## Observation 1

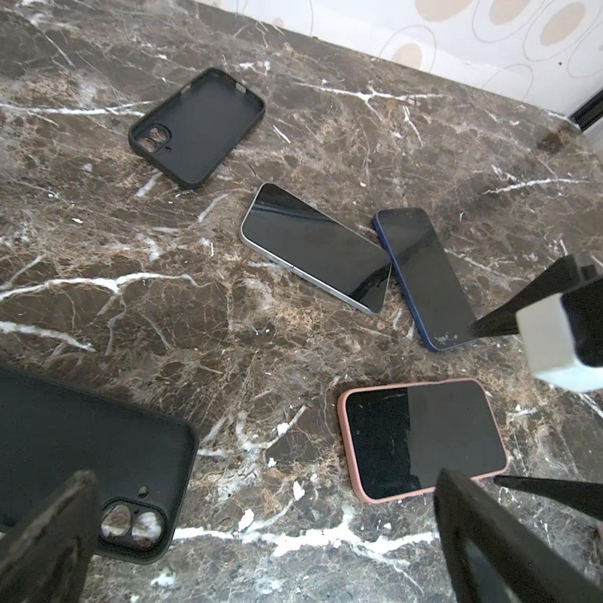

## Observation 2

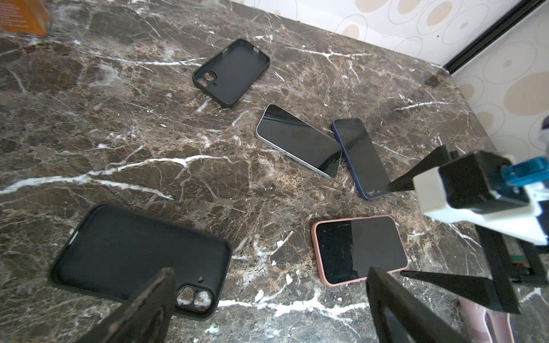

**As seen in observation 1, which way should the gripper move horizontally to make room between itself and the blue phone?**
left

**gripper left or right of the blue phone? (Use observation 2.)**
left

